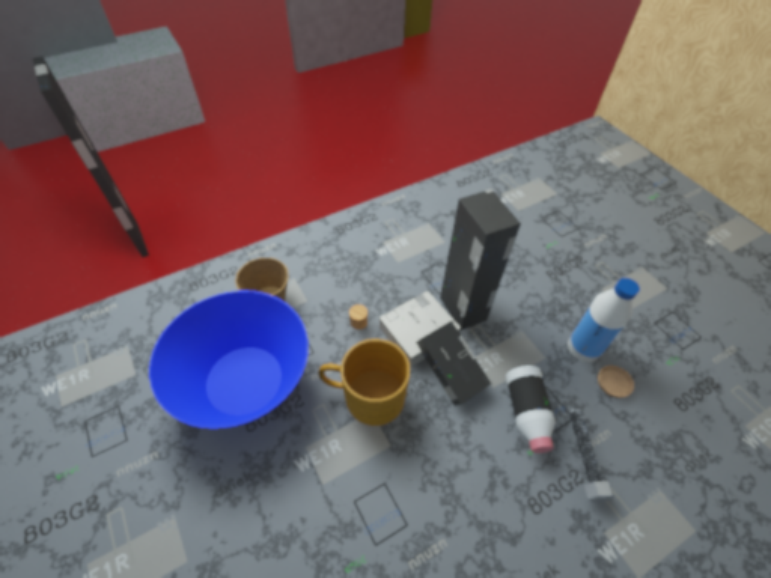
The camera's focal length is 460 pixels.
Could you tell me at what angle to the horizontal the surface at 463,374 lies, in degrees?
21°.
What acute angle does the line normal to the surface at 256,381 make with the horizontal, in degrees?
90°.
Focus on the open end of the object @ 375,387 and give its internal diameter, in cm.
8.9 centimeters.
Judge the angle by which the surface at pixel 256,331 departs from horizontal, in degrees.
57°.
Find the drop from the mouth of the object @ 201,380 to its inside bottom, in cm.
8.7 centimeters.
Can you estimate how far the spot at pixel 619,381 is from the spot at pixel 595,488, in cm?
19.5 centimeters.
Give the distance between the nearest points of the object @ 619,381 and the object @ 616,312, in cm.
1.8 centimeters.
